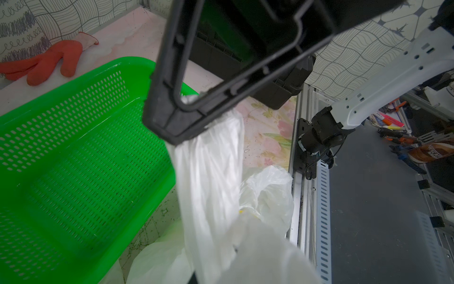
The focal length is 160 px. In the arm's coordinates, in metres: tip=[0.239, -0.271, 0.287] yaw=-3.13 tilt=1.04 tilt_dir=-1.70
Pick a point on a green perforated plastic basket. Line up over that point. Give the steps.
Green perforated plastic basket: pixel (87, 175)
Spot straight below the gripper: (190, 239)
Offset right in the picture ≈ -0.215 m
Offset up in the picture ≈ 0.101 m
Picture right, in the arm's axes = (cos(yaw), sin(yaw)) = (cos(-3.13), sin(-3.13)) = (-1.000, -0.012)
Picture up, in the arm's axes = (-sin(yaw), cos(yaw)) = (0.012, -1.000)
Move = offset right × picture right + offset up × picture up = -0.215 × (-1.000, -0.012) + 0.101 × (0.012, -1.000) = (0.216, -0.098) m
New position = tip + move = (0.239, -0.271) + (0.216, -0.098) = (0.455, -0.369) m
Distance to move = √(0.216² + (-0.098)²) = 0.237 m
Lined up before the move (within 0.02 m)? 0.237 ≥ 0.02, so no
